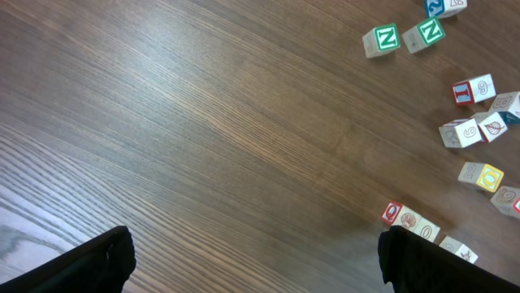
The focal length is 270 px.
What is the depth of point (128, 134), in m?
0.328
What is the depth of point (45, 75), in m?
0.318
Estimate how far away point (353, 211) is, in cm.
35.5
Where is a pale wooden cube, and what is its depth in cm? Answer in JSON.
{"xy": [461, 135], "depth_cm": 33.3}
